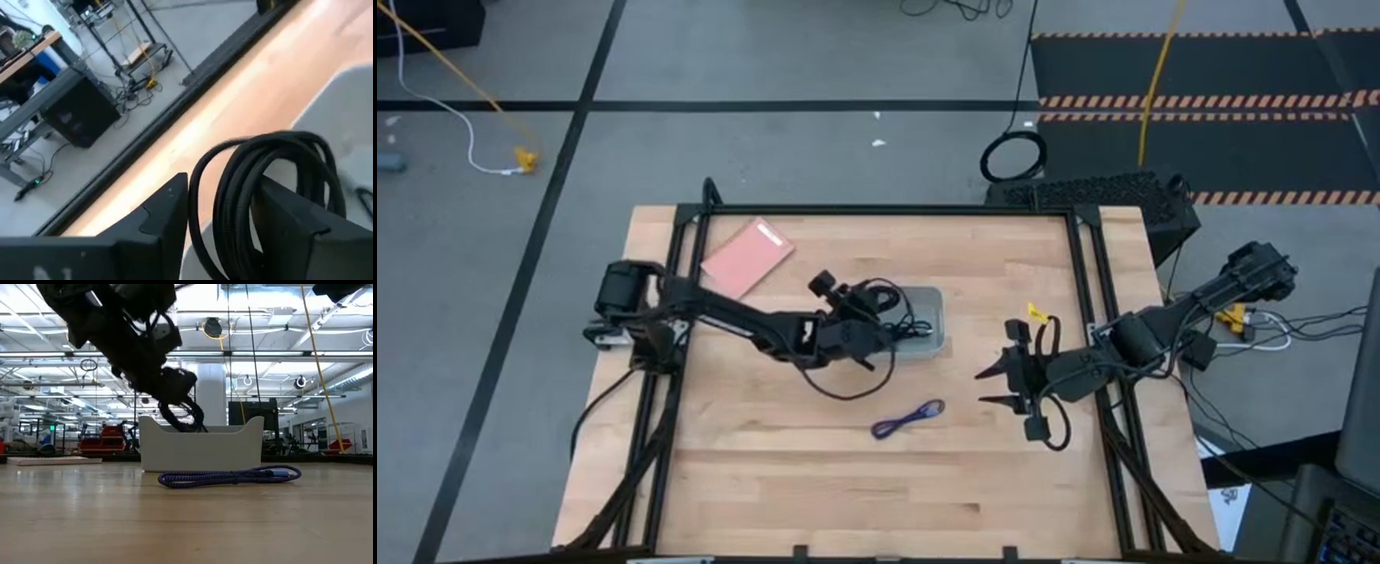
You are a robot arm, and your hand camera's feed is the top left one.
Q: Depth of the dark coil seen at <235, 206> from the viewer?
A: 9 centimeters
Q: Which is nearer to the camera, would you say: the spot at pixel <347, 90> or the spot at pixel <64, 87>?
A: the spot at pixel <347, 90>
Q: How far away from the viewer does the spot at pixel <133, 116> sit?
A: 241 centimeters
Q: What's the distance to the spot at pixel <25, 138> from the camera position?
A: 272 centimeters
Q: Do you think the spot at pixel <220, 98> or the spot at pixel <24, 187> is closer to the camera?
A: the spot at pixel <220, 98>
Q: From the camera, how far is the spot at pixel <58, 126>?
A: 234 centimeters
